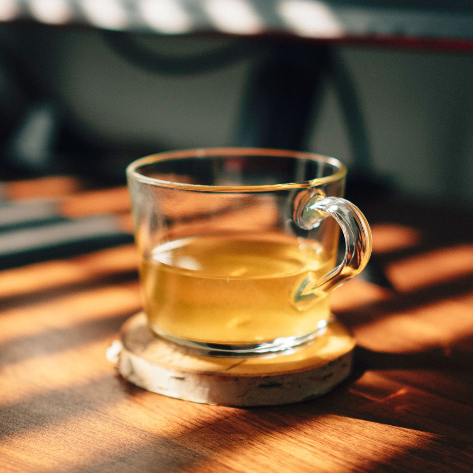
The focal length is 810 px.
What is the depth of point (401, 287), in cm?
44.3
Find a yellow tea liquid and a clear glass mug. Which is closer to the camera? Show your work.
Yellow tea liquid: pixel (234, 289), depth ≈ 32.6 cm
Clear glass mug: pixel (242, 246), depth ≈ 36.7 cm
Compare the depths: 32.6 < 36.7
Answer: yellow tea liquid
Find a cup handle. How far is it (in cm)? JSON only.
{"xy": [350, 235], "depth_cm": 32.2}
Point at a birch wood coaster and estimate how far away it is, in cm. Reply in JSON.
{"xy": [231, 373], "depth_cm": 31.9}
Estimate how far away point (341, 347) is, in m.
0.342
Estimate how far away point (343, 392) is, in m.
0.328
